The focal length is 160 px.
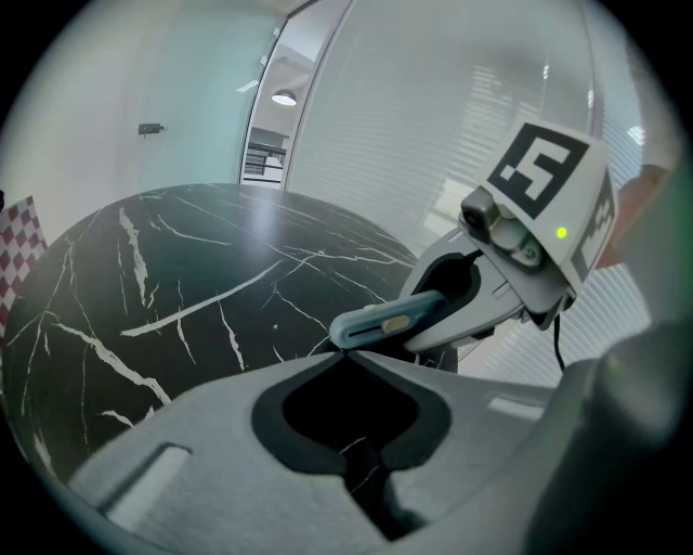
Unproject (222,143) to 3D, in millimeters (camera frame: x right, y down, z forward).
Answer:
(-1128, -1199, 1039)

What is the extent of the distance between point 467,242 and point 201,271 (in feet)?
0.859

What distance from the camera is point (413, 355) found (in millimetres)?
143

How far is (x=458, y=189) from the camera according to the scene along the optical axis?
397 mm

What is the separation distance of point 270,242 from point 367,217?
45.2cm

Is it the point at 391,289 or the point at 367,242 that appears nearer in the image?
the point at 391,289

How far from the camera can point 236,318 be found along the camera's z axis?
119mm

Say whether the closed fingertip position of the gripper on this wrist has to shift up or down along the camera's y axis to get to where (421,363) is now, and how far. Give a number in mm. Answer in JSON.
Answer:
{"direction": "down", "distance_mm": 32}

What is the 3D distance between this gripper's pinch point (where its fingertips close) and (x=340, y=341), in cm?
1.6

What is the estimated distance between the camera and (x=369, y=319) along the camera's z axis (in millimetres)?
120

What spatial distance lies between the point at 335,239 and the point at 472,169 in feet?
1.491

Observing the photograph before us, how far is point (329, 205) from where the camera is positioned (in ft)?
1.930

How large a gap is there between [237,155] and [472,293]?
6.561 ft

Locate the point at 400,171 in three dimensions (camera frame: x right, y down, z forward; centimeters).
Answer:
(18.5, -34.6, 48.4)

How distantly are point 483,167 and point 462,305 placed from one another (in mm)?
504

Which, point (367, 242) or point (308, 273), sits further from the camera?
point (367, 242)

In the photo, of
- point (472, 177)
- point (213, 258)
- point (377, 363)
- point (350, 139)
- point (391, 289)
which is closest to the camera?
point (377, 363)

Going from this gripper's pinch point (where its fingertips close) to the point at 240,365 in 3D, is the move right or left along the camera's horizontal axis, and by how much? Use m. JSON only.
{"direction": "left", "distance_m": 0.079}

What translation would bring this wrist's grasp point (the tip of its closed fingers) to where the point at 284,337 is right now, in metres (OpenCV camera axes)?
(-0.057, -0.002, 0.012)

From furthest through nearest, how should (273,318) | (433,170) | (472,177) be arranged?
(433,170), (472,177), (273,318)

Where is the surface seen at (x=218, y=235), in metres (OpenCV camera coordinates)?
(-0.191, -0.057, 0.205)

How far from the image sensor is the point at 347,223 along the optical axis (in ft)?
1.462

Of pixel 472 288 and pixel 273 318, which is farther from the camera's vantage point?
pixel 273 318

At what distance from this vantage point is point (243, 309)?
12.8 centimetres

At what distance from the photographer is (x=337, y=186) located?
646 mm

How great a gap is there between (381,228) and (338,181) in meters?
0.300

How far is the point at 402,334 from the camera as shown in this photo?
0.446 feet
